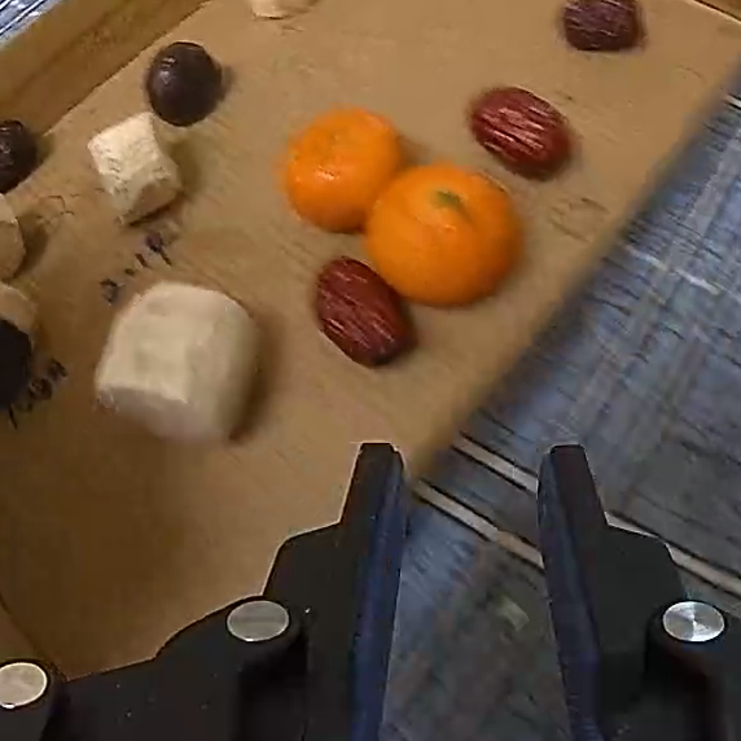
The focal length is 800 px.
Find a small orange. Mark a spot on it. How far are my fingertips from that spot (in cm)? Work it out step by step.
Where the fingertips would meet: pixel (468, 479), depth ≈ 12.9 cm
Small orange: pixel (442, 228), depth ≈ 18.4 cm
Ahead = object depth − fingertip depth = 18.4 − 12.9 = 5.5 cm
Right of the fingertips ≈ -0.6 cm
Down from the fingertips ≈ -4.4 cm
Distance = √(ahead² + right² + down²) = √(5.5² + (-0.6)² + (-4.4)²) = 7.1 cm
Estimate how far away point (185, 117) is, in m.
0.25
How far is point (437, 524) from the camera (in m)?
0.17
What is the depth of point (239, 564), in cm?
16.8
